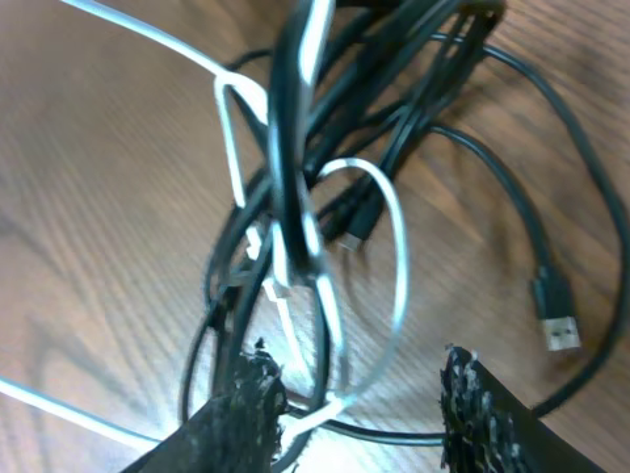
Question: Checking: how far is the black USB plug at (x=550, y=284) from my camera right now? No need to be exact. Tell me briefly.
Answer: It's about 18 centimetres away.

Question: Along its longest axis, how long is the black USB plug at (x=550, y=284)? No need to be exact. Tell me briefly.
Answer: Maybe 3 centimetres.

